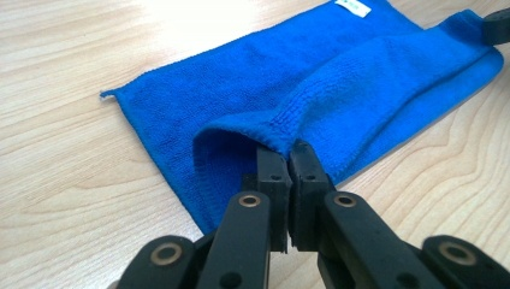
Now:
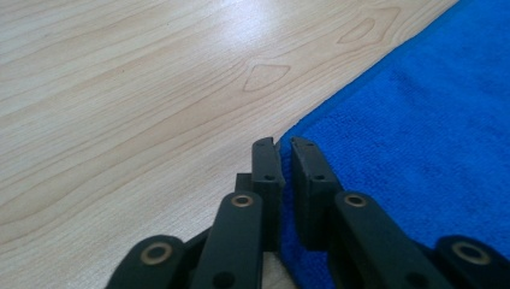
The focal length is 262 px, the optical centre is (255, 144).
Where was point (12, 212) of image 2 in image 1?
out of view
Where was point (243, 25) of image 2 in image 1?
[148, 41]
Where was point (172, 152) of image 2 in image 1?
[64, 129]
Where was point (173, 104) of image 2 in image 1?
[74, 95]
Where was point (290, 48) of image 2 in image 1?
[181, 60]
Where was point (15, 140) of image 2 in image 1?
out of view
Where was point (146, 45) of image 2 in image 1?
[62, 49]
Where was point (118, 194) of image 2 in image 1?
[11, 156]
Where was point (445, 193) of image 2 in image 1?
hidden
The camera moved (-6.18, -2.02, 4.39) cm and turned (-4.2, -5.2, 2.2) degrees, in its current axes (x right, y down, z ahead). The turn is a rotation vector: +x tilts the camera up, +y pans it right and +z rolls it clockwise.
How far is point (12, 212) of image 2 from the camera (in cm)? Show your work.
Match in image 1: out of view, so can't triangulate
Depth by eye ≈ 10.2 cm
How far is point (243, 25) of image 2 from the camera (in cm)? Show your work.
Match in image 1: (148, 41)
Lens distortion: small
Corrected for the turn = (148, 41) rotated by (4.2, 5.2, -2.2) degrees = (168, 26)
Shift in x = 168 − 243 = -75 px
Pixels from centre = 168 − 255 = -87 px
Depth = (focal length × move right − pixels from centre × move ahead) / shift = (262 × (-6.18) − (-87) × 4.39) / (-75) = (-1619.16 − (-381.93)) / (-75) = -1237.23 / (-75) = 16.5 cm
